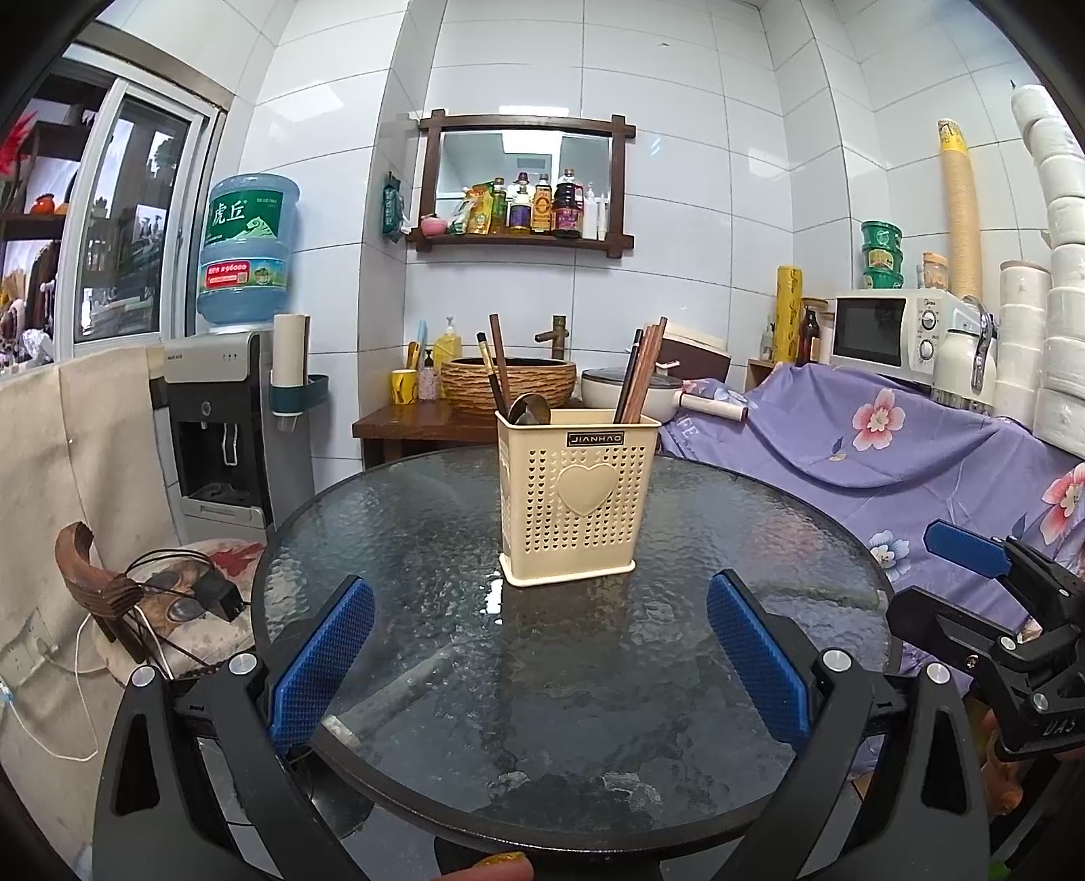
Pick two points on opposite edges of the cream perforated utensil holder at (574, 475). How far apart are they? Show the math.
Physical size ≈ 16.8 cm
Opposite edges: (578, 409), (581, 578)
Apparent size = √((581 - 578)² + (578 - 409)²) = 169 px
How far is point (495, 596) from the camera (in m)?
0.367
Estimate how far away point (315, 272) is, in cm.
93.4
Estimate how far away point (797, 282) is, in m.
1.171
